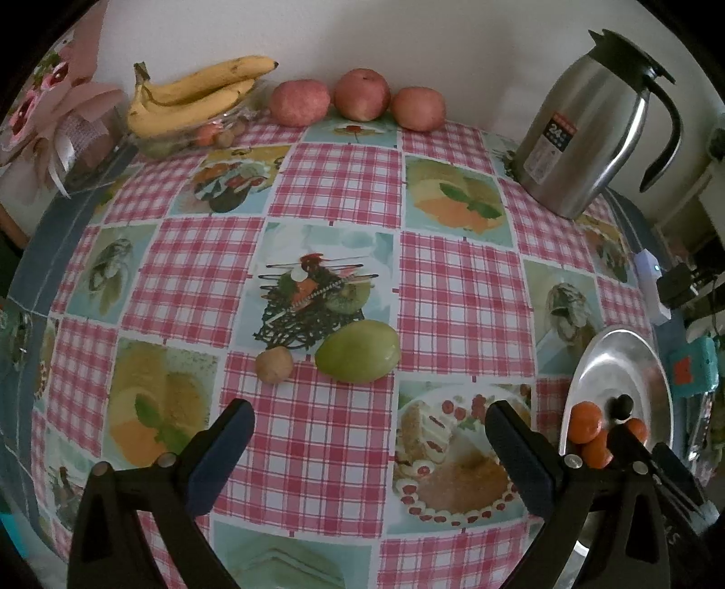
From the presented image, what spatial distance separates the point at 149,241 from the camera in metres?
0.208

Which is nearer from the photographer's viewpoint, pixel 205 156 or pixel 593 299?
pixel 593 299

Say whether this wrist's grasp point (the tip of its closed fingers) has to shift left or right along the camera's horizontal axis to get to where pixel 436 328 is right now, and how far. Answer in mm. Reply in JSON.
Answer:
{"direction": "right", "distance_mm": 52}

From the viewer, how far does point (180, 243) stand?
8.28 inches

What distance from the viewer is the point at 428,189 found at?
0.833 feet

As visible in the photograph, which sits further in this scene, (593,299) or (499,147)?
(499,147)

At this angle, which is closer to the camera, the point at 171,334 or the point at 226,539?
the point at 226,539

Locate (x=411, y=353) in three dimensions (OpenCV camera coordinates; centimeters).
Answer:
(3.1, 2.5, 19.5)

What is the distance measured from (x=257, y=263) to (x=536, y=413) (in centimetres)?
25.6

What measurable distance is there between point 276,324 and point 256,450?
0.295ft

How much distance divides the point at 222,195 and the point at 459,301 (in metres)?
0.245

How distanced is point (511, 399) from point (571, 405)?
0.161 ft

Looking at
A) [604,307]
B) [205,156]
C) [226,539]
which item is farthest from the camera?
[205,156]

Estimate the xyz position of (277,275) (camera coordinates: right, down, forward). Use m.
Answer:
(-0.070, -0.034, 0.208)

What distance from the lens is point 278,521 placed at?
0.142 metres

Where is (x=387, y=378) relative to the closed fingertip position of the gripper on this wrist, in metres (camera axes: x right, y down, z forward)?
(0.014, 0.006, 0.057)

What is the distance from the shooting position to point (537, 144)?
0.767ft

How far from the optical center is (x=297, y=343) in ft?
0.623

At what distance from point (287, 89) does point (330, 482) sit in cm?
39.3

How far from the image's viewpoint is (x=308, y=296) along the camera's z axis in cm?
20.3

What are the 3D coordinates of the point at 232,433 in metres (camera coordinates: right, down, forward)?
(-0.047, 0.040, 0.084)

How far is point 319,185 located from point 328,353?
0.556 ft

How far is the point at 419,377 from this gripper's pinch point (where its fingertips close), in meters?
0.069

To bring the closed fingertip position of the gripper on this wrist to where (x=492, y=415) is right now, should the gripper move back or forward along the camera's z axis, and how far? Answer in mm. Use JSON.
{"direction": "back", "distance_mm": 31}

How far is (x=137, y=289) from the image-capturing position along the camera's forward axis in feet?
0.624

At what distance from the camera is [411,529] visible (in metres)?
0.149

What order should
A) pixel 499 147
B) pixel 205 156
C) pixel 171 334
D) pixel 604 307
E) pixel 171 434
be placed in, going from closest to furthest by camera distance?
pixel 171 434
pixel 171 334
pixel 604 307
pixel 205 156
pixel 499 147
